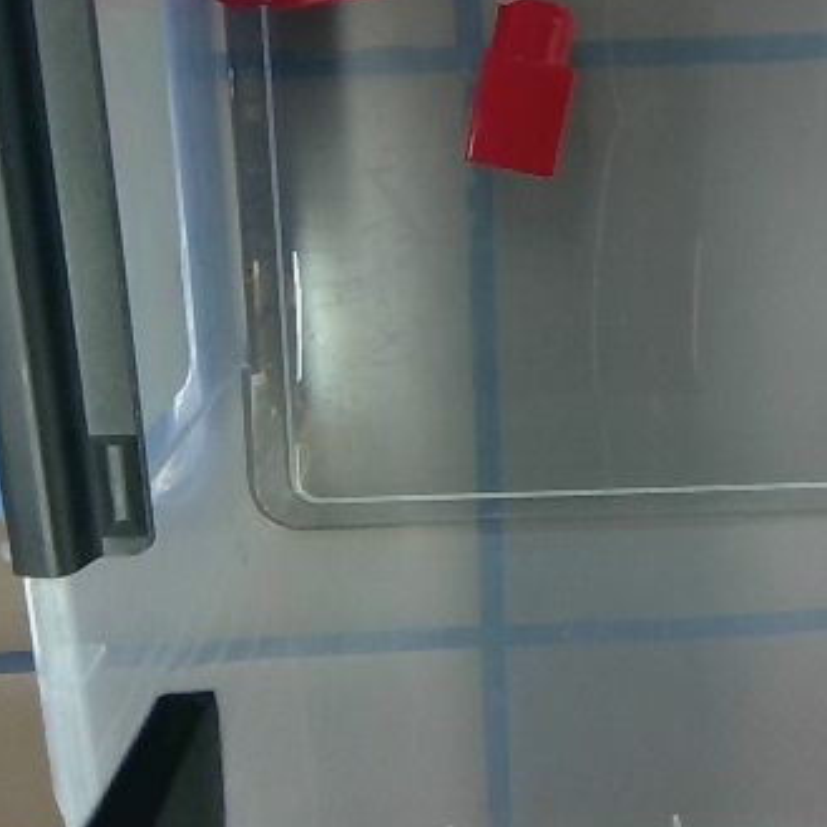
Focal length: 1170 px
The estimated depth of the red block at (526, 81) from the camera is 38.1 centimetres.
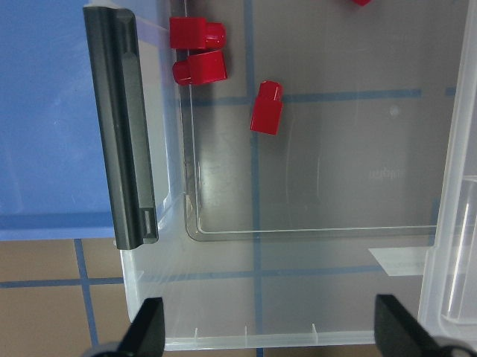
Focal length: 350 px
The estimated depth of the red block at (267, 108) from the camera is 37.9 centimetres.
